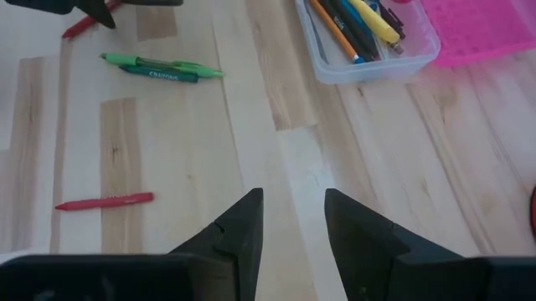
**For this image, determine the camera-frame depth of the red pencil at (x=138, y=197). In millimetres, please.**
253 mm

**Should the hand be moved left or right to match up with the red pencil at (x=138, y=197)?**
left

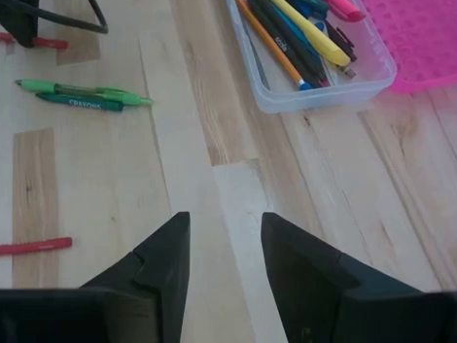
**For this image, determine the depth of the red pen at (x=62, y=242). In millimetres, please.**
256 mm

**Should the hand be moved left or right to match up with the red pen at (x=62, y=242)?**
left

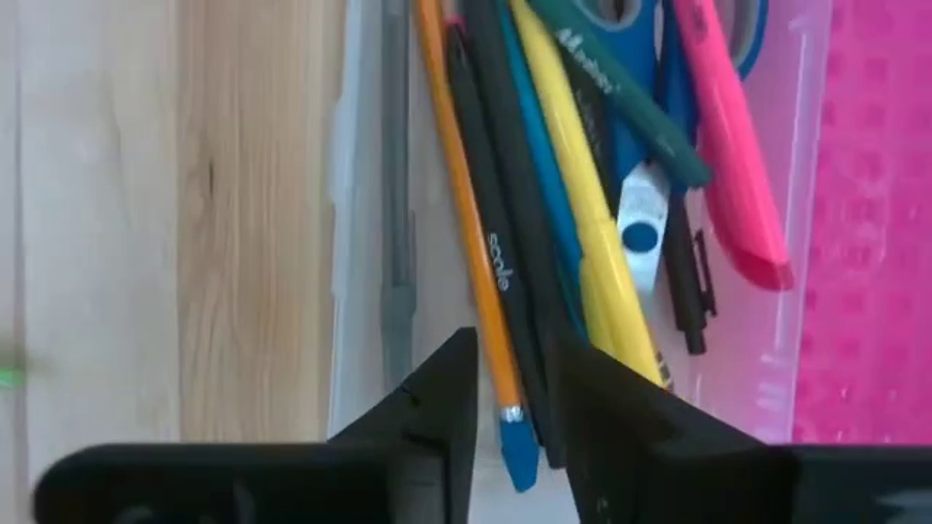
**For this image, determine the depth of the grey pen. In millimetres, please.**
157 mm

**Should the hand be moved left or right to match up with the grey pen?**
left

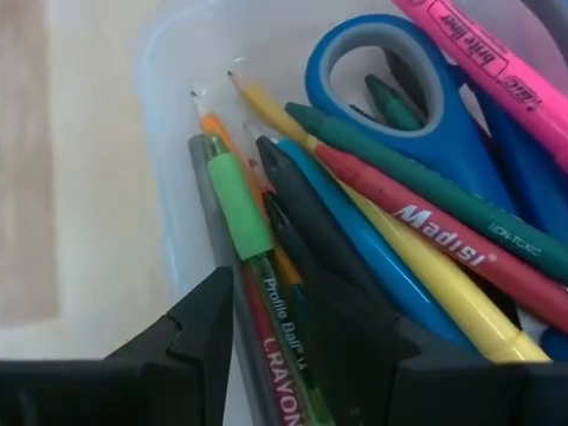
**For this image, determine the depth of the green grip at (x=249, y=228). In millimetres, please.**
117 mm

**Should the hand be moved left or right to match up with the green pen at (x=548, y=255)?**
right

